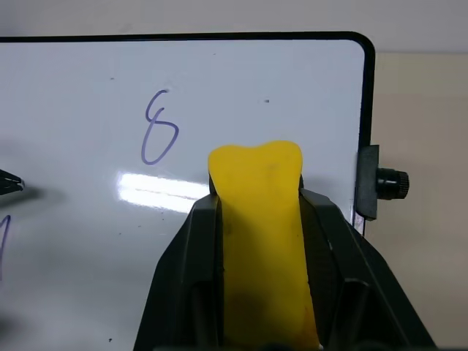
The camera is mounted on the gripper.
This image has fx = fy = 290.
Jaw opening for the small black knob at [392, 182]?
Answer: 1.2 cm.
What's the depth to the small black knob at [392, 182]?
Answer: 11.1 cm.
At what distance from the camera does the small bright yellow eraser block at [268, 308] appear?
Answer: 8.5 cm.
